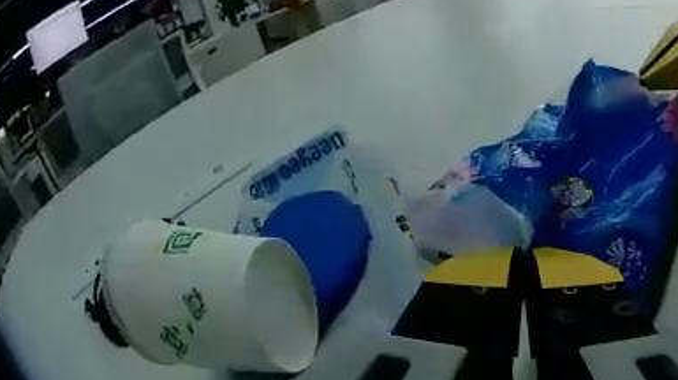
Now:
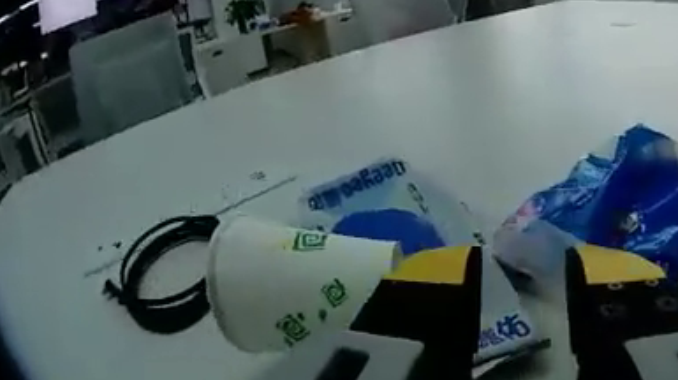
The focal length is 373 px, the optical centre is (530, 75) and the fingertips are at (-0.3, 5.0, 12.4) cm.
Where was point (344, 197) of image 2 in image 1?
[282, 181]
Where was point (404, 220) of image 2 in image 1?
[333, 203]
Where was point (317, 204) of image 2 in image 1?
[258, 192]
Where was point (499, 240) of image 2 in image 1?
[422, 210]
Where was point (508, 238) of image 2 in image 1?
[434, 208]
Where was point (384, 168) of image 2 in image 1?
[322, 143]
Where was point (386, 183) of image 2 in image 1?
[324, 160]
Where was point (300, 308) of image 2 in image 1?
[174, 319]
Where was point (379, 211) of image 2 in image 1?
[314, 194]
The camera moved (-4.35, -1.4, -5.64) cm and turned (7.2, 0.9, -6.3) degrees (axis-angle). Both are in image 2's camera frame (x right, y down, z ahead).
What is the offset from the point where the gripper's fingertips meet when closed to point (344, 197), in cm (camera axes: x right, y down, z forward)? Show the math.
In image 1: (282, 181)
Lens distortion: too large to triangulate
Depth by eye ~ 26.1 cm
Right of the camera ~ -14.9 cm
Down from the camera ~ 9.8 cm
From the fingertips = (right, down, depth) - fingertips = (-14.9, 9.8, 26.1) - (-0.3, 5.0, 12.4) = (-14.6, 4.8, 13.7) cm
Between the fingers? no
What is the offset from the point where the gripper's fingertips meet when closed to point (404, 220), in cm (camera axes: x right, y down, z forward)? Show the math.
In image 1: (333, 203)
Lens distortion: too large to triangulate
Depth by eye ~ 23.4 cm
Right of the camera ~ -8.7 cm
Down from the camera ~ 10.1 cm
From the fingertips = (right, down, depth) - fingertips = (-8.7, 10.1, 23.4) - (-0.3, 5.0, 12.4) = (-8.4, 5.1, 11.0) cm
Between the fingers? no
